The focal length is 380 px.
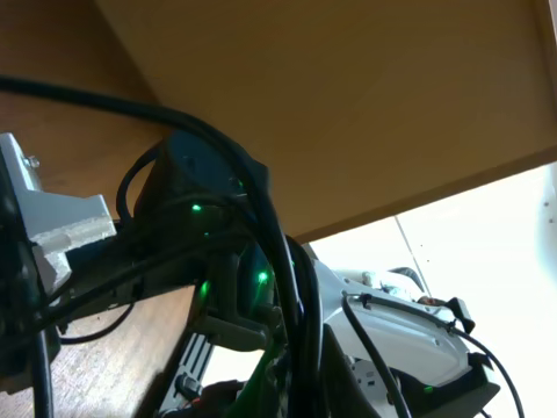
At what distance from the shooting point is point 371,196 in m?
0.88

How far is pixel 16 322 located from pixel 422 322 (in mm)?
296

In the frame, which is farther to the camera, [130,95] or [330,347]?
[130,95]

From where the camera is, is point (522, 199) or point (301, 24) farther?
point (522, 199)

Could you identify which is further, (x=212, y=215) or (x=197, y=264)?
(x=197, y=264)

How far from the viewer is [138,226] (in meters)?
0.22

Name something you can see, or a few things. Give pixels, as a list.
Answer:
- cord (283, 289)

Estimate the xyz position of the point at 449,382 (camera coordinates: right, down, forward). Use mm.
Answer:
(163, 165, 343)

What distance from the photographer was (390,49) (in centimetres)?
72.3

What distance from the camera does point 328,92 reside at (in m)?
0.79

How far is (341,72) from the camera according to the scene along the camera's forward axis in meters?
0.76

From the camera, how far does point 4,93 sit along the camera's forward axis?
1.780 ft

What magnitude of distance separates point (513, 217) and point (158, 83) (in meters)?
2.70

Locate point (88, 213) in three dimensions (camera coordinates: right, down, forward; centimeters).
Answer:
(-7.6, 0.2, 15.9)

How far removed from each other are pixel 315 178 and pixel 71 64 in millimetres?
519

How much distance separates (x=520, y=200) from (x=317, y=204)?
2.35m

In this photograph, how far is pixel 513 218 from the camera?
2641mm

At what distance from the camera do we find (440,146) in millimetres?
788
